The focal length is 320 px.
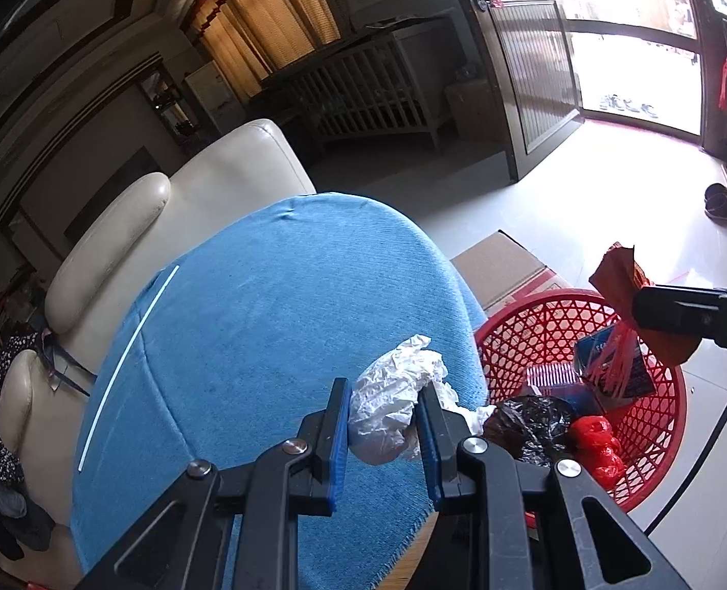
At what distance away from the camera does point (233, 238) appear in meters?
0.621

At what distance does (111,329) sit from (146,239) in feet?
0.868

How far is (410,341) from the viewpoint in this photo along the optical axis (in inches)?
4.96

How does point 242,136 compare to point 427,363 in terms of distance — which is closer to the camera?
point 427,363

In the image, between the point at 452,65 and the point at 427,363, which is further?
the point at 452,65

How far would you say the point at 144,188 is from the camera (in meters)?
0.631

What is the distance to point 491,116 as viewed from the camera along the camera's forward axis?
1.456 meters

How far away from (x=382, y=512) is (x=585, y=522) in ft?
0.582

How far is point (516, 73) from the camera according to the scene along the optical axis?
3.231 feet

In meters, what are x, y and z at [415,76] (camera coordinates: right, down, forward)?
(0.268, -1.205, 1.403)

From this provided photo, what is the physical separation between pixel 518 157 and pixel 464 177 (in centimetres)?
33.0

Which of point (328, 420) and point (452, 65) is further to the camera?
point (452, 65)

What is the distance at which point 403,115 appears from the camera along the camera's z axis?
1.677m

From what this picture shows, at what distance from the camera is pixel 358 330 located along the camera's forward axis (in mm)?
305

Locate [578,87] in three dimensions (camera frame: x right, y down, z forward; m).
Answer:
(1.295, -1.304, 1.261)

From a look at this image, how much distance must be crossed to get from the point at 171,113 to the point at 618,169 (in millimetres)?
4983

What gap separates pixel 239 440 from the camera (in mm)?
276

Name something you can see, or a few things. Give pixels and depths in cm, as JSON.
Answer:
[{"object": "thin white strip", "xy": [122, 359], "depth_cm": 53.9}, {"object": "round red plastic lattice basket", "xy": [523, 334], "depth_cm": 31.5}, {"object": "crinkled black plastic bag", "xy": [528, 426], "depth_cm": 24.2}, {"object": "cream leather sofa", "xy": [216, 186], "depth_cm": 74.4}, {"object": "knotted red plastic bag", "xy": [597, 447], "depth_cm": 18.7}, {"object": "blue woven cloth", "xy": [257, 314], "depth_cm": 40.0}]
